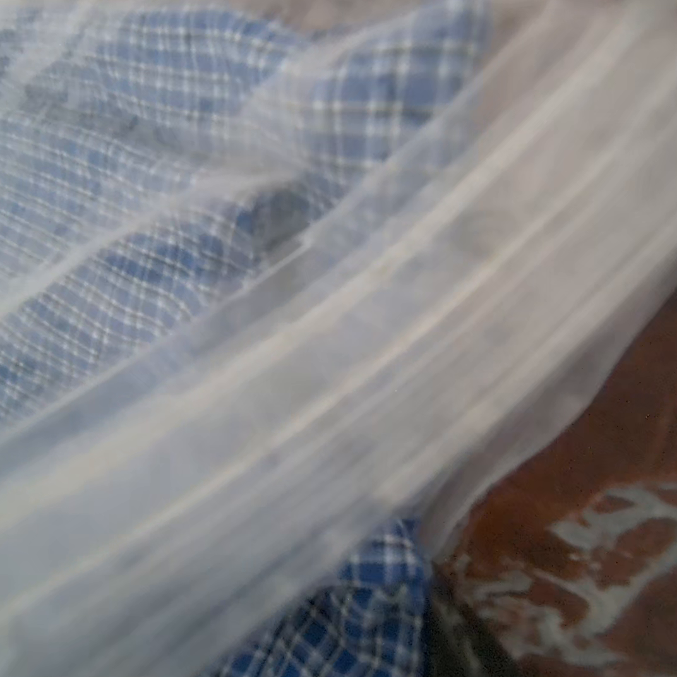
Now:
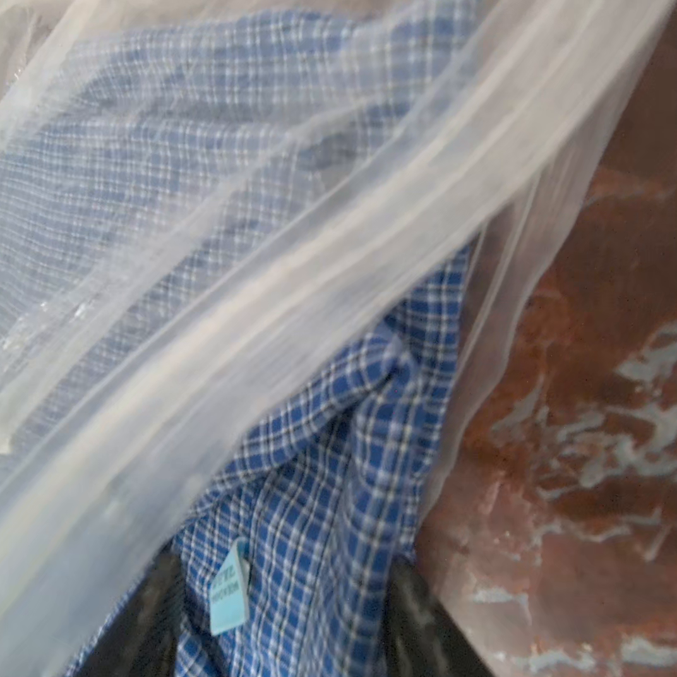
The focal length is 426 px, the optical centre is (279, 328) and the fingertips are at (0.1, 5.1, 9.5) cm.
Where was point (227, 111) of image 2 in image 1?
[136, 127]
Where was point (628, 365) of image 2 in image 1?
[566, 526]
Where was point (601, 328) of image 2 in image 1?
[539, 474]
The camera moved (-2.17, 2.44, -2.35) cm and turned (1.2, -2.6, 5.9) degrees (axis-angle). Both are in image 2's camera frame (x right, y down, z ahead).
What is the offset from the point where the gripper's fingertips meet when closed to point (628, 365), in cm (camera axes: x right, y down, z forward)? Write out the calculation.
In image 1: (566, 526)
Lens distortion: small
With the camera's turn undone = (566, 526) rotated by (-1.2, 2.6, -5.9) degrees = (618, 511)
Disparity in y = 511 - 365 = 146 px
Pixels from centre = 511 - 328 = 183 px
Depth = (focal length * move down - pixels from centre * move ahead) / disparity = (426 * 2.44 - 183 * (-2.35)) / 146 = (1039.44 - (-430.05)) / 146 = 1469.49 / 146 = 10.1 cm
Right of the camera = (x - centre x) * depth / focal length = (628 - 279) * 10.1 / 426 = 8.3 cm
Down from the camera = (y - centre y) * depth / focal length = (365 - 328) * 10.1 / 426 = 0.9 cm
Offset = (right, down, depth) - fingertips = (8.3, 0.9, 10.1) - (0.1, 5.1, 9.5) = (8.2, -4.2, 0.6) cm
Between the fingers? no
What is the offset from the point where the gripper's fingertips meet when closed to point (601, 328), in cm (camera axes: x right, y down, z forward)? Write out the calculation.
In image 1: (539, 474)
Lens distortion: small
With the camera's turn undone = (539, 474) rotated by (-1.2, 2.6, -5.9) degrees = (583, 459)
Disparity in y = 459 - 328 = 131 px
Pixels from centre = 459 - 328 = 131 px
Depth = (focal length * move down - pixels from centre * move ahead) / disparity = (426 * 2.44 - 131 * (-2.35)) / 131 = (1039.44 - (-307.85)) / 131 = 1347.29 / 131 = 10.3 cm
Right of the camera = (x - centre x) * depth / focal length = (601 - 279) * 10.3 / 426 = 7.8 cm
Down from the camera = (y - centre y) * depth / focal length = (328 - 328) * 10.3 / 426 = 0.0 cm
Offset = (right, down, depth) - fingertips = (7.8, 0.0, 10.3) - (0.1, 5.1, 9.5) = (7.7, -5.1, 0.8) cm
Between the fingers? no
